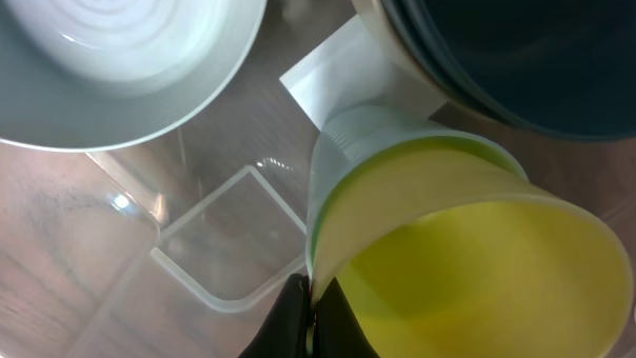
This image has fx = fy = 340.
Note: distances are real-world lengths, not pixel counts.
The point at (17, 36) lies at a distance from the point at (536, 182) of about 30.1 cm.
Comparing how far the point at (362, 28) and the point at (105, 127) are from the camera, the farther is the point at (362, 28).
The distance from the camera to the point at (57, 311) comes out to 19.3 cm.
The point at (17, 36) appears at a camera distance of 12.6 cm.
Between the point at (81, 290) and the point at (536, 182), the more distant from the lens is the point at (536, 182).
By my estimate, the point at (200, 232) is 19.7 cm from the camera.
